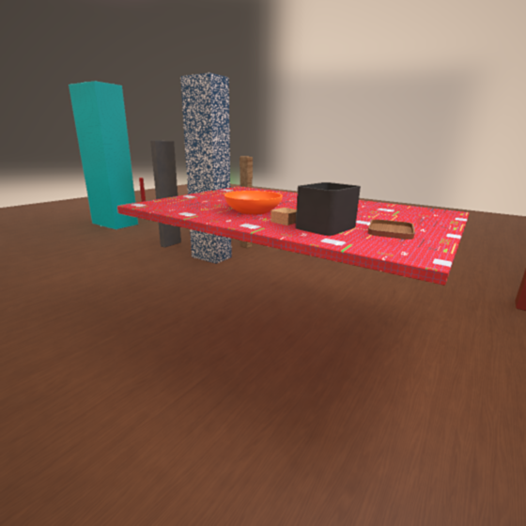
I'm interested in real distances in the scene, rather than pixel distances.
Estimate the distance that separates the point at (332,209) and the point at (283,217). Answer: 0.18 metres
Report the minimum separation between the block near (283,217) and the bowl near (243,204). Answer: 0.04 metres
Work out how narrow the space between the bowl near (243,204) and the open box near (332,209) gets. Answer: 0.14 metres
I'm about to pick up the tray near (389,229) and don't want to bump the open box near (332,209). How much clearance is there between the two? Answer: 0.04 metres
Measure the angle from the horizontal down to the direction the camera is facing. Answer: 21 degrees
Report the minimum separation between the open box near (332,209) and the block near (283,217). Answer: 0.03 metres
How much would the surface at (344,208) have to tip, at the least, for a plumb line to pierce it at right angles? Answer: 90 degrees
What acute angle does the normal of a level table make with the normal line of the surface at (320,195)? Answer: 90 degrees
